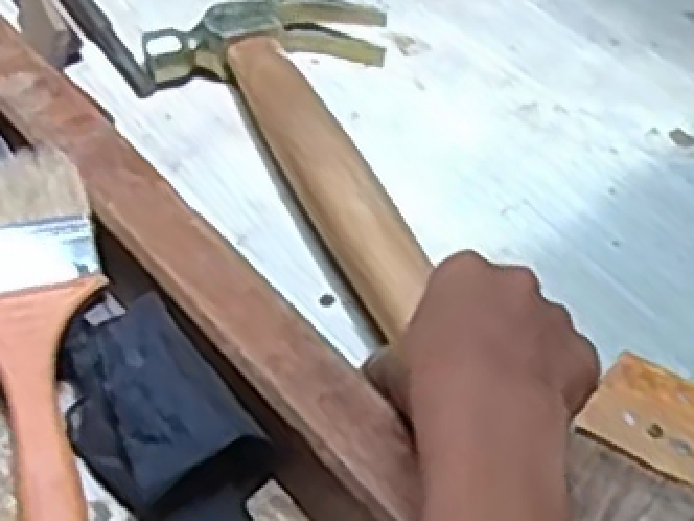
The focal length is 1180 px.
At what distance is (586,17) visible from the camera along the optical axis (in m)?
0.680

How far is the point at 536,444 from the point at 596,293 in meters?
0.198

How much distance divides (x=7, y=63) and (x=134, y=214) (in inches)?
4.55

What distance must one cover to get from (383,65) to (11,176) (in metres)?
0.232

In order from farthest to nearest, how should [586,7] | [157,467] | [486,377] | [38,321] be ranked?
[586,7] → [38,321] → [157,467] → [486,377]

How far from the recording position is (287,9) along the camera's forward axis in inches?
24.49

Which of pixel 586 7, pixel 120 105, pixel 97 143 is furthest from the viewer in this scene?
pixel 586 7

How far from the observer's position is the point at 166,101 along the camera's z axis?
60.4 centimetres

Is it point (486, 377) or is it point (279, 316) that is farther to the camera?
point (279, 316)

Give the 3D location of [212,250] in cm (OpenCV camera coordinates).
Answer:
(-5.3, -0.4, 46.4)

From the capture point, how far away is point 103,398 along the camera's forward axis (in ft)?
1.424

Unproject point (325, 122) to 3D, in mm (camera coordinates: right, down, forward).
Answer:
(-10, -64, 543)

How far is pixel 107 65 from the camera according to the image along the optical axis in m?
0.627

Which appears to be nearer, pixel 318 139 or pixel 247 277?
pixel 247 277

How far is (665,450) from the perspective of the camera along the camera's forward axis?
15.56 inches

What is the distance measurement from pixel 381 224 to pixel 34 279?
145mm

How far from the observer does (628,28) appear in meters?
0.675

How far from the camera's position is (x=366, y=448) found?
401 millimetres

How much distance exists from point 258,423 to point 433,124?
0.239 meters

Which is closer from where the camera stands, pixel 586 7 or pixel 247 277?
pixel 247 277

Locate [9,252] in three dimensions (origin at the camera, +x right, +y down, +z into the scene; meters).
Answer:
(-0.130, -0.003, 0.456)

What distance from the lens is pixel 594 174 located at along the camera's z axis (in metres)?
0.583
